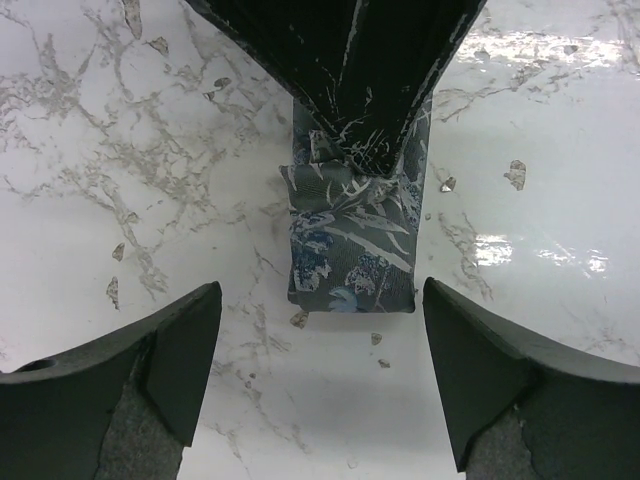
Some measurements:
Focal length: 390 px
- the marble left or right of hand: left
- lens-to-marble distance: 7 in
